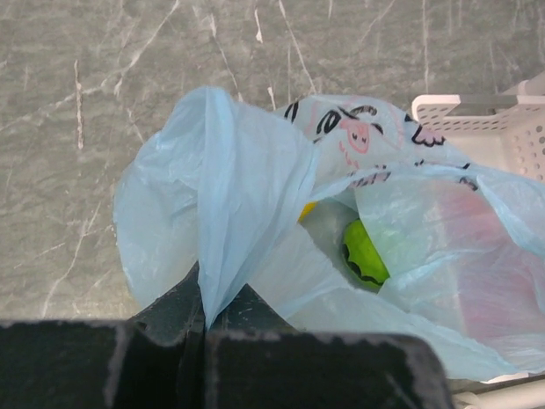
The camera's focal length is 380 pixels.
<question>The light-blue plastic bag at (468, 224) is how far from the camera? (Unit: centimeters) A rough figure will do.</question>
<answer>32 centimeters.</answer>
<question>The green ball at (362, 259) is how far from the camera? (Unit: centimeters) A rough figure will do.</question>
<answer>39 centimeters.</answer>
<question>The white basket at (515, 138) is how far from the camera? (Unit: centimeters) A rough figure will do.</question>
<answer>50 centimeters.</answer>
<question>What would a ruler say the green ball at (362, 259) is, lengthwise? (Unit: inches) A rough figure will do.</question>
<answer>3 inches.</answer>
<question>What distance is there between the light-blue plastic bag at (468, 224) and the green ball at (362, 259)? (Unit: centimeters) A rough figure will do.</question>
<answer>10 centimeters.</answer>
